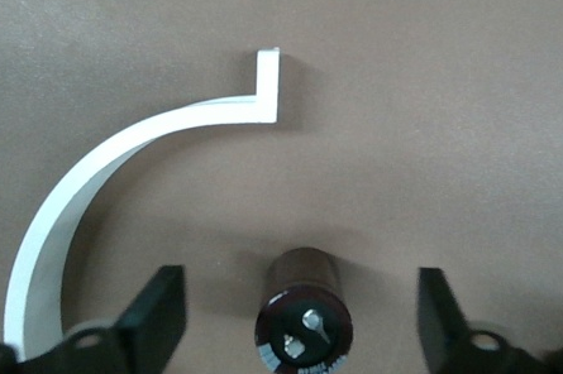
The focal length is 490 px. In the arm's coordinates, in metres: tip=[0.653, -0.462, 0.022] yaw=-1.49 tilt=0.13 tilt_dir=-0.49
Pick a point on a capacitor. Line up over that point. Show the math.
Capacitor: pixel (304, 327)
Spot straight below the gripper: (300, 303)
Error right in the picture ≈ 0.001 m
Error up in the picture ≈ -0.002 m
Picture right, in the arm's axes = (cos(yaw), sin(yaw)) = (cos(-1.49), sin(-1.49)) = (0.081, -0.997)
Picture up, in the arm's axes = (-sin(yaw), cos(yaw)) = (0.997, 0.081)
Move = error right × picture right + error up × picture up = 0.001 × (0.081, -0.997) + (-0.002) × (0.997, 0.081) = (-0.002, -0.001) m
Target = tip + move = (0.653, -0.462) + (-0.002, -0.001) = (0.651, -0.463) m
Length of the move = √((-0.002)² + (-0.001)²) = 0.002 m
Lined up before the move (within 0.02 m)? 0.002 < 0.02, so yes
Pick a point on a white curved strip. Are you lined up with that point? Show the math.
White curved strip: pixel (33, 330)
Spot straight below the gripper: (300, 303)
Error right in the picture ≈ -0.093 m
Error up in the picture ≈ -0.010 m
Picture right, in the arm's axes = (cos(yaw), sin(yaw)) = (cos(-1.49), sin(-1.49)) = (0.081, -0.997)
Picture up, in the arm's axes = (-sin(yaw), cos(yaw)) = (0.997, 0.081)
Move = error right × picture right + error up × picture up = -0.093 × (0.081, -0.997) + (-0.010) × (0.997, 0.081) = (-0.018, 0.092) m
Target = tip + move = (0.653, -0.462) + (-0.018, 0.092) = (0.635, -0.370) m
Length of the move = √((-0.018)² + 0.092²) = 0.094 m
Lined up (within 0.02 m)? 0.094 ≥ 0.02, so no
